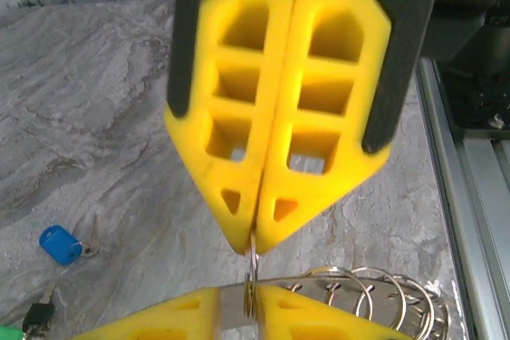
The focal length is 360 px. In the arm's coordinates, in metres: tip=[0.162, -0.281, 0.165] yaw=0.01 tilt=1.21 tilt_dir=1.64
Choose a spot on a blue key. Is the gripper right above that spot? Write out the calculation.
Blue key: pixel (60, 245)
Going straight down, the gripper lands: below the image
Offset right in the image: about -0.169 m
Offset up in the image: about 0.119 m
Image right, in the arm's axes = (cos(yaw), sin(yaw)) = (cos(0.01), sin(0.01)) = (1.000, 0.010)
Image up, in the arm's axes = (-sin(yaw), cos(yaw)) = (-0.010, 1.000)
Move = offset right * image right + offset up * image up = -0.169 * (1.000, 0.010) + 0.119 * (-0.010, 1.000) = (-0.170, 0.117) m
Goal = tip + move = (0.162, -0.281) + (-0.170, 0.117) = (-0.008, -0.164) m
Distance to move = sqrt((-0.170)^2 + 0.117^2) = 0.206 m
Lined up (within 0.02 m)? 0.206 >= 0.02, so no
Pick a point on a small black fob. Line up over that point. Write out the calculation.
Small black fob: pixel (38, 318)
Going straight down, the gripper lands: below the image
Offset right in the image: about -0.165 m
Offset up in the image: about 0.059 m
Image right, in the arm's axes = (cos(yaw), sin(yaw)) = (cos(0.01), sin(0.01)) = (1.000, 0.010)
Image up, in the arm's axes = (-sin(yaw), cos(yaw)) = (-0.010, 1.000)
Move = offset right * image right + offset up * image up = -0.165 * (1.000, 0.010) + 0.059 * (-0.010, 1.000) = (-0.166, 0.057) m
Goal = tip + move = (0.162, -0.281) + (-0.166, 0.057) = (-0.004, -0.224) m
Distance to move = sqrt((-0.166)^2 + 0.057^2) = 0.176 m
Lined up already (within 0.02 m)? 0.176 >= 0.02, so no
